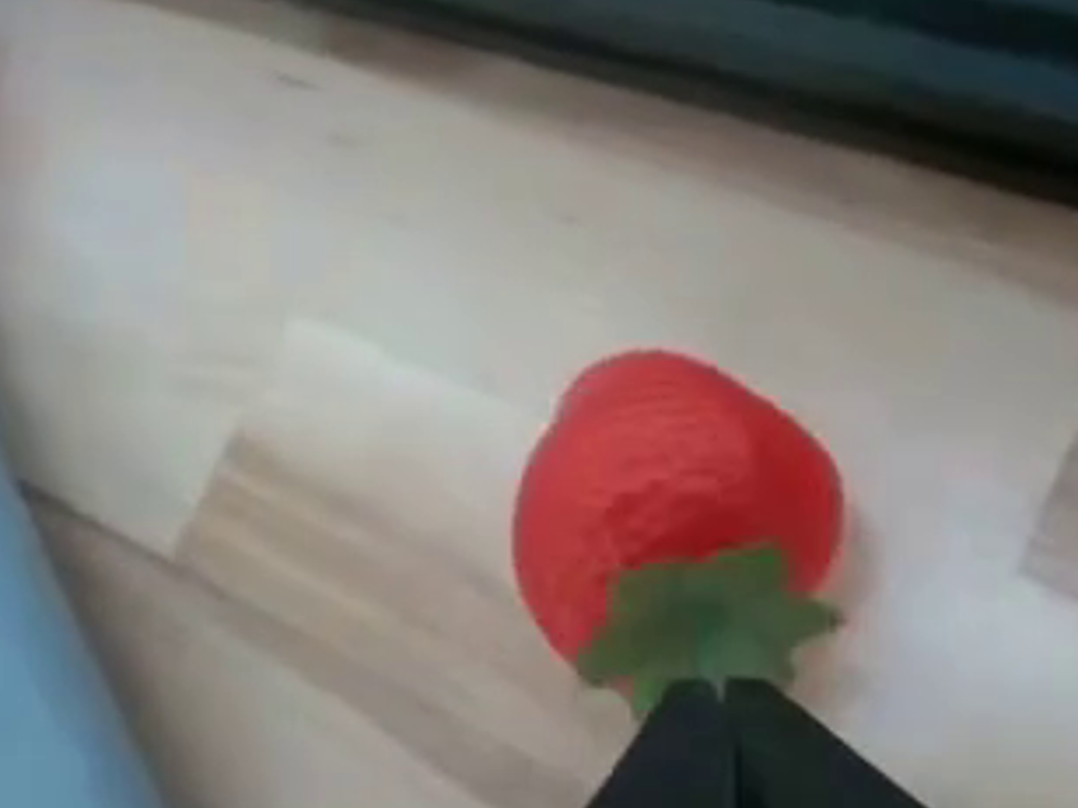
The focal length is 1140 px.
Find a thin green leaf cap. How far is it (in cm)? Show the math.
Location: (708, 624)
Endpoints: (586, 648), (831, 605)
Size in the image = sqrt((831 - 586)^2 + (648 - 605)^2) = 249 px
Actual size ≈ 3.1 cm
Distance = focal length * actual size / size in the image = 1140 * 3.1 / 249 = 14.2 cm
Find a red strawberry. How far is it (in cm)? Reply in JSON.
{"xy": [677, 522], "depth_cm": 12.8}
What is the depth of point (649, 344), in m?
0.161
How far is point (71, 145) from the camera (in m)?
0.207
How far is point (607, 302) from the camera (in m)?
0.165
